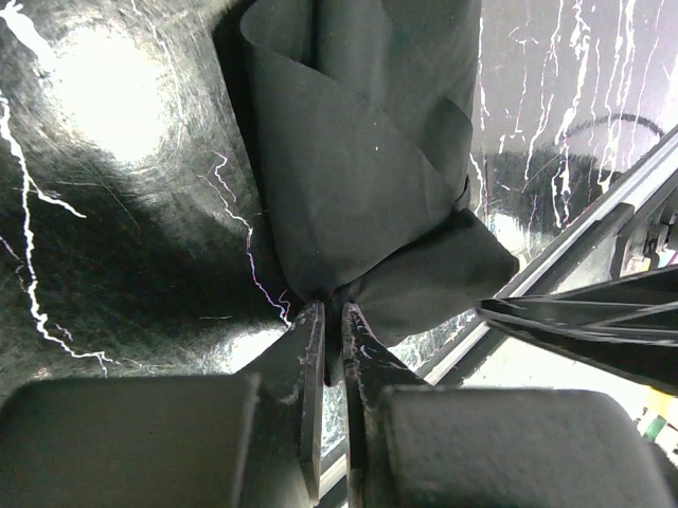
**Question:** the point at x=104, y=303 further from lens than the point at x=637, y=431
A) Yes B) No
**Answer:** A

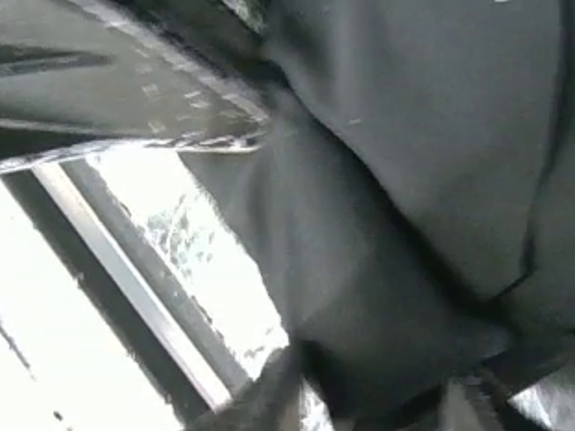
**Question:** the point at x=141, y=335 further from lens than the point at x=163, y=65
A) Yes B) No
**Answer:** A

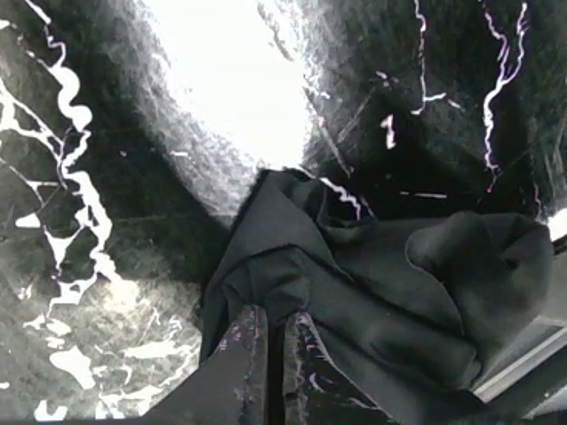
**Question:** the point at x=204, y=30 further from lens than the point at x=358, y=296
A) Yes B) No
**Answer:** B

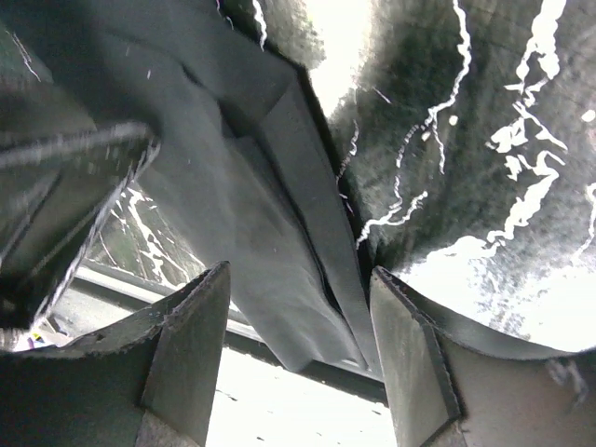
**Question:** the point at x=449, y=287 further from lens than the point at x=453, y=317
A) Yes B) No
**Answer:** A

